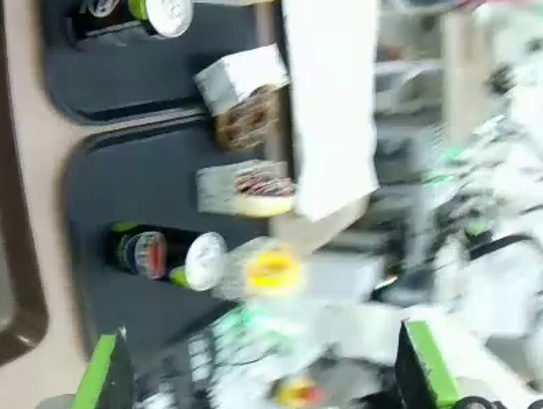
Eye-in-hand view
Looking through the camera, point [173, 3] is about 37.1cm away.
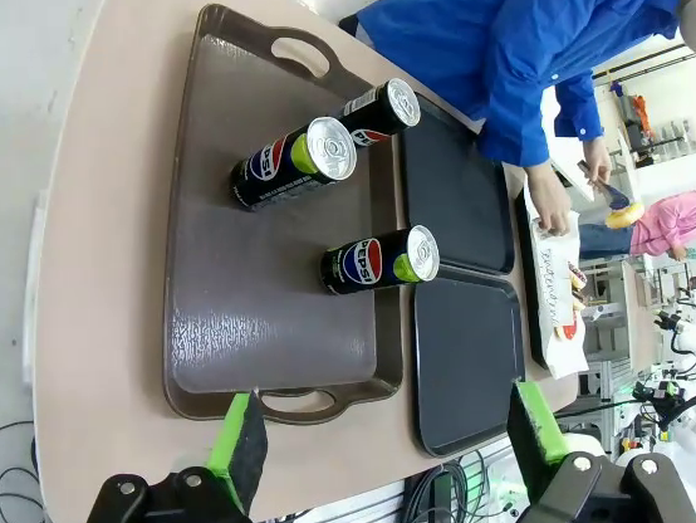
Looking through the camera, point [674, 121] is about 263.1cm away.
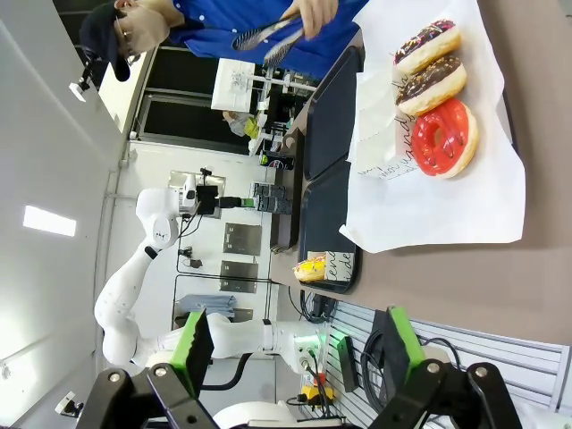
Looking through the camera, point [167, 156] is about 274.9cm away.
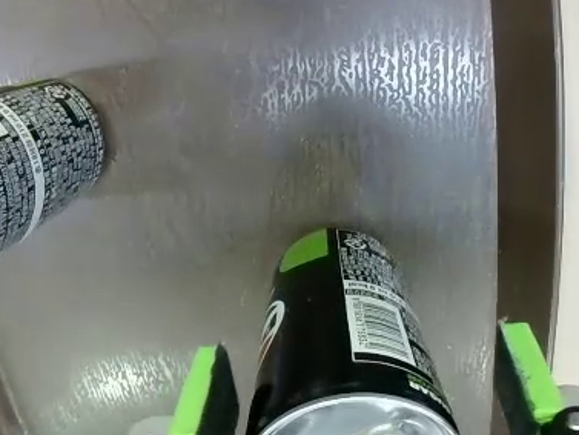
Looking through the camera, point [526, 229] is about 21.0cm away.
